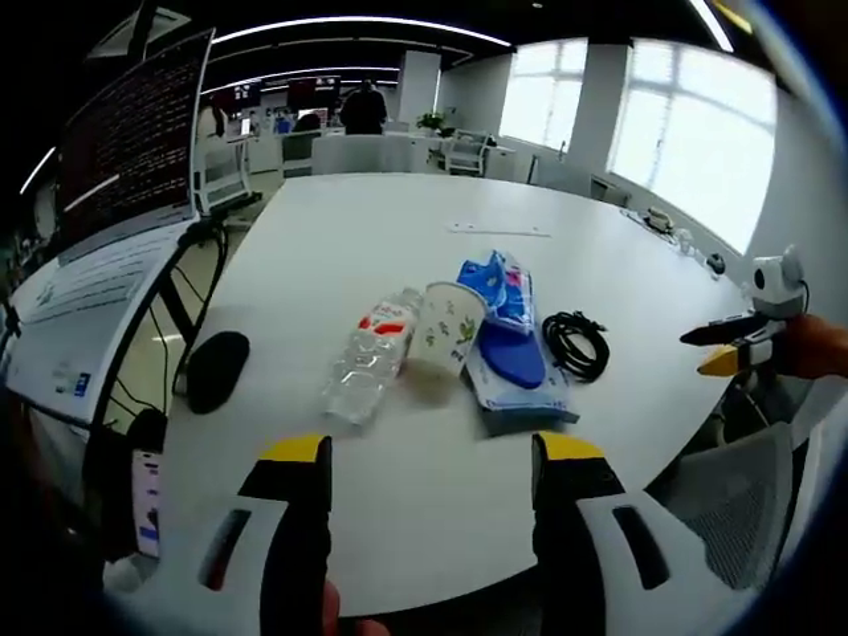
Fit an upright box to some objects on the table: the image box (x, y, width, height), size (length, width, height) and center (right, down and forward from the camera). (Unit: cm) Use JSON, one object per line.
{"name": "clear plastic bottle", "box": [323, 288, 100, 137], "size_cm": [12.9, 5.3, 5.7], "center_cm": [-4.4, 3.5, 26.6]}
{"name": "paper cup", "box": [407, 282, 79, 96], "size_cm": [6.9, 5.8, 8.1], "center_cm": [2.0, 2.5, 26.9]}

